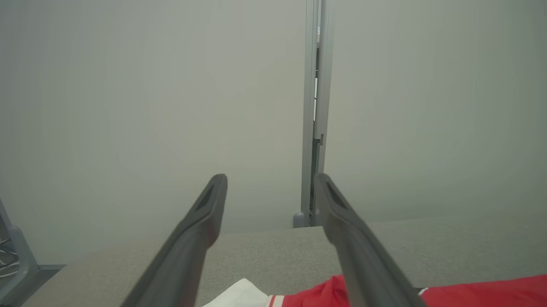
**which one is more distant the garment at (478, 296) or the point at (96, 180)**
The point at (96, 180).

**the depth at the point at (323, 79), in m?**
Around 0.634 meters.

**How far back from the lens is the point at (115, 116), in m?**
Around 0.605 meters.

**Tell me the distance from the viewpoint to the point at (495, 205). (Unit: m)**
Around 0.773 meters.

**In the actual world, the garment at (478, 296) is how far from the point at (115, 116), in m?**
Around 0.835 meters.

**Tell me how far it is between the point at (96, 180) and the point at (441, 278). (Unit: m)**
Around 0.871 meters.

